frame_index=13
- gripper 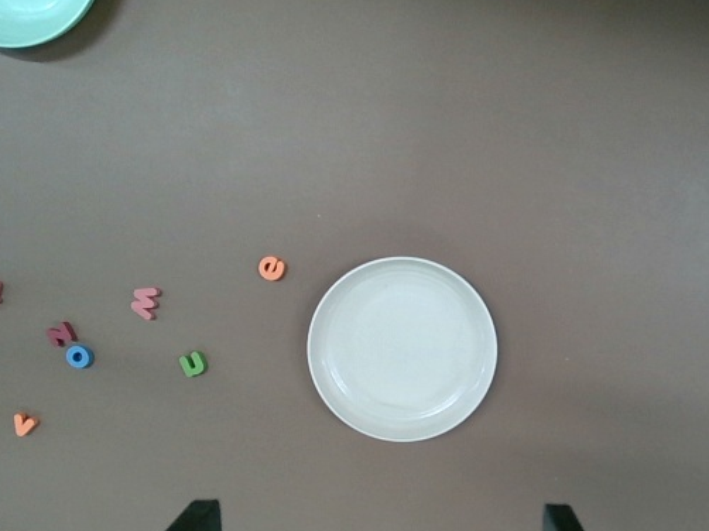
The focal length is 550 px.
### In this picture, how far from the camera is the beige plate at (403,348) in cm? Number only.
59.2

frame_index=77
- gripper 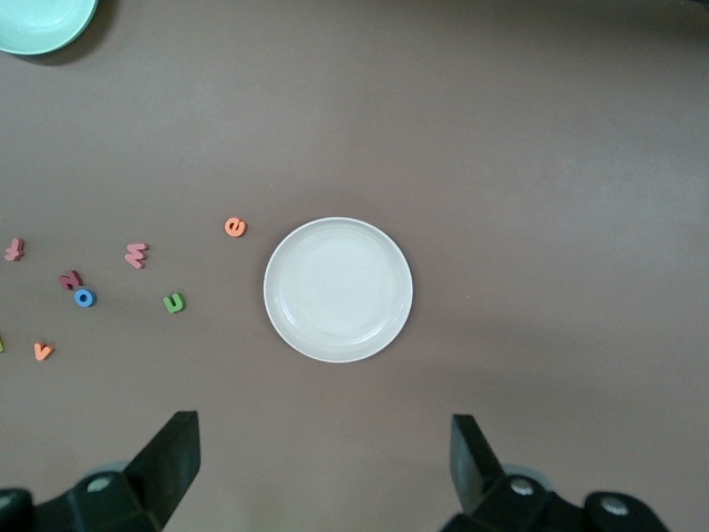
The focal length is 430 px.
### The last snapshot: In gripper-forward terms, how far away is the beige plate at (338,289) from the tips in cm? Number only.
42.8

